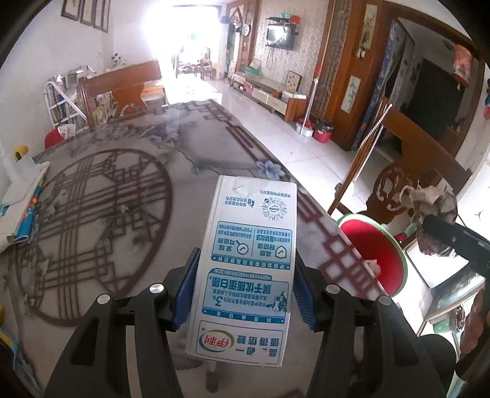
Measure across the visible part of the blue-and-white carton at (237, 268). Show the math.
Physical size ~ 4.9 cm
Endpoints: (198, 263), (293, 277)
Size in pixels = sqrt((293 - 198)**2 + (277 - 263)**2) = 96 px
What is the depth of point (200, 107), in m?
0.590
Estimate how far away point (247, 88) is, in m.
2.883
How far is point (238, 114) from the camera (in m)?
2.407
